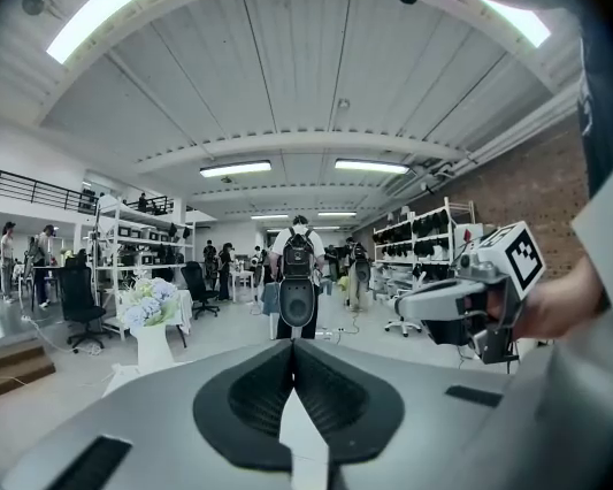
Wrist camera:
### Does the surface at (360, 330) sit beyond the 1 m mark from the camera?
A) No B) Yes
B) Yes

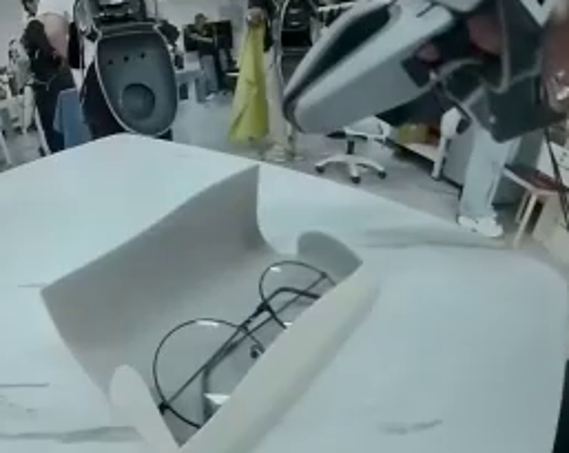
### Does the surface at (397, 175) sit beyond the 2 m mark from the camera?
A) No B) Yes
B) Yes

